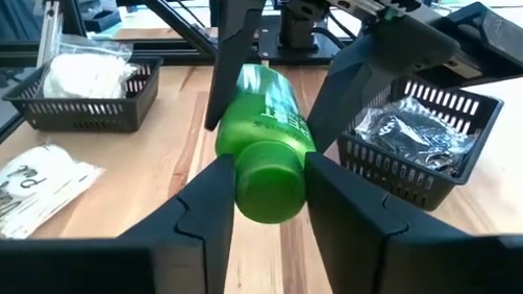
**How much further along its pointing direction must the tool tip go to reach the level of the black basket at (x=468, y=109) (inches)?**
~9.2 in

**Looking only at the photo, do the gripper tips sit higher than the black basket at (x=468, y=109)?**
no

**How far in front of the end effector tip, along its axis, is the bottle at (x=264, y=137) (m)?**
~0.007 m

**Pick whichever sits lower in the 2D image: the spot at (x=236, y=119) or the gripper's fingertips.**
the gripper's fingertips

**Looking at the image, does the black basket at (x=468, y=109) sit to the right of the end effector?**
yes

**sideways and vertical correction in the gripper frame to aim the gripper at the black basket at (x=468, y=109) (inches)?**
right by 8.8 in and down by 2.8 in

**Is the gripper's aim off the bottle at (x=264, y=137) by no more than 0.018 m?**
yes

